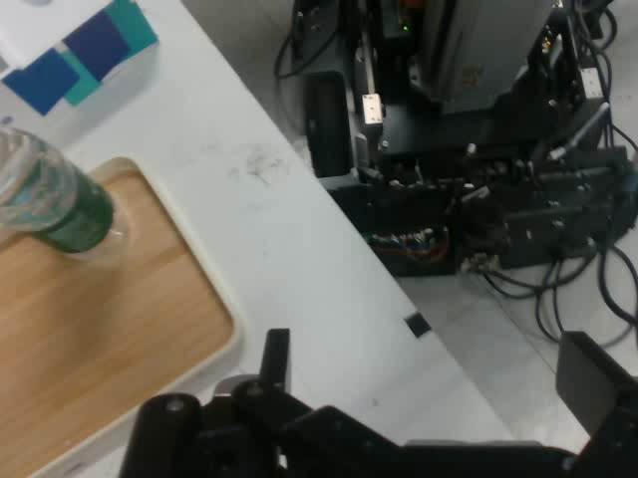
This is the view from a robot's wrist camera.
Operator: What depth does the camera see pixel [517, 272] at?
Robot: about 1.124 m
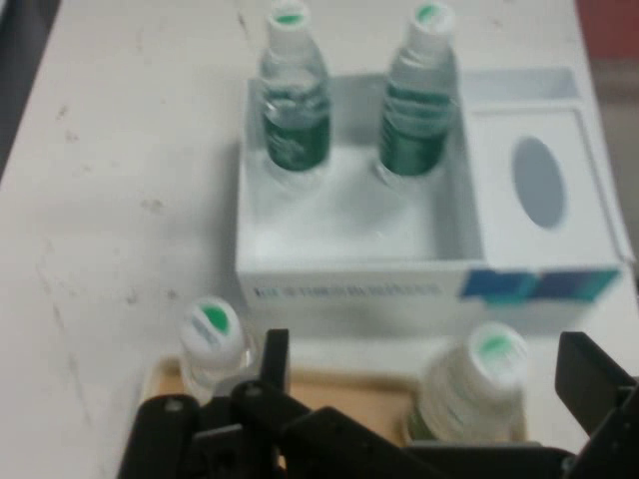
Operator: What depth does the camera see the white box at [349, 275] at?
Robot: about 0.448 m
